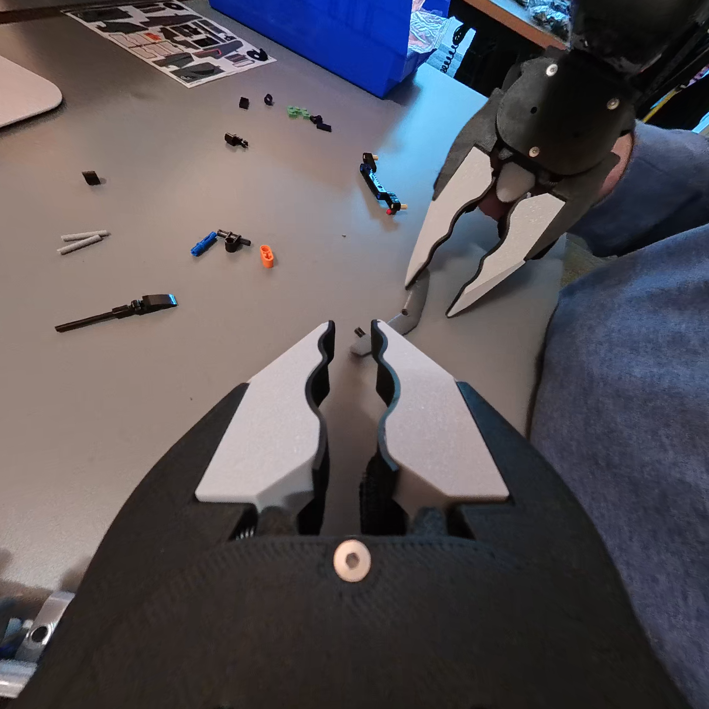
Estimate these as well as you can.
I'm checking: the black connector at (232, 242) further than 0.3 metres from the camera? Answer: no
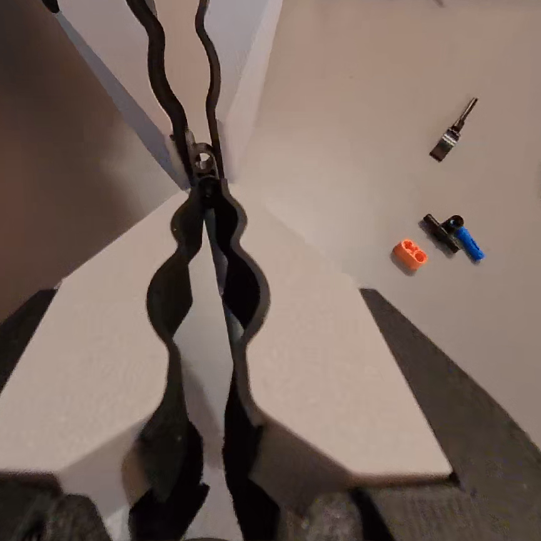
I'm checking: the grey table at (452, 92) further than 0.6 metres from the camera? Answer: no
